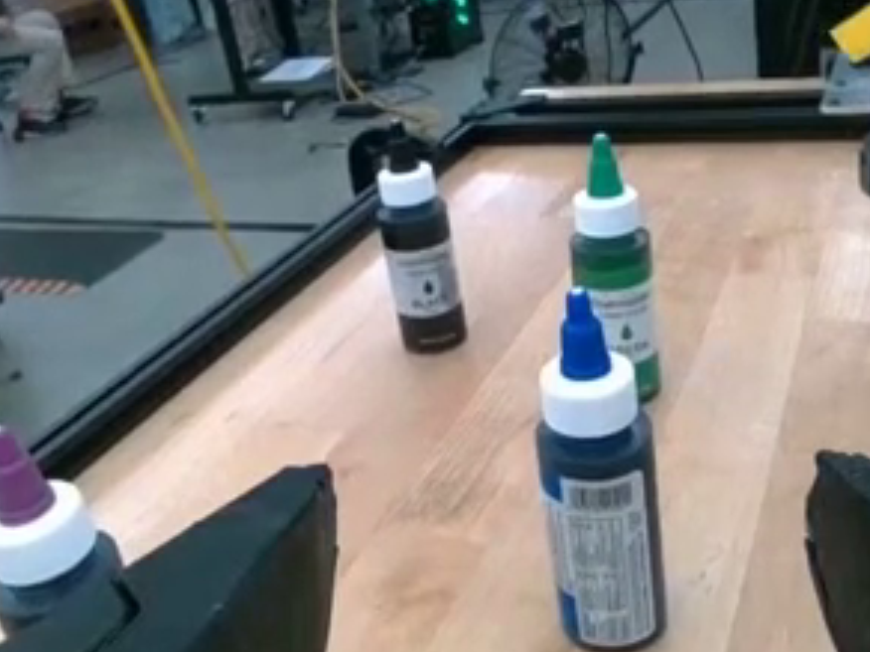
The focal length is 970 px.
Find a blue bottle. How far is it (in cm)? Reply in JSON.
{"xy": [597, 433], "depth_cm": 27.3}
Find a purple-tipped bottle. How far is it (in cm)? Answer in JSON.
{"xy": [46, 552], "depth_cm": 25.0}
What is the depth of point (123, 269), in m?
2.96
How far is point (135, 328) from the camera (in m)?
2.55
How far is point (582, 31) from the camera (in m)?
3.34
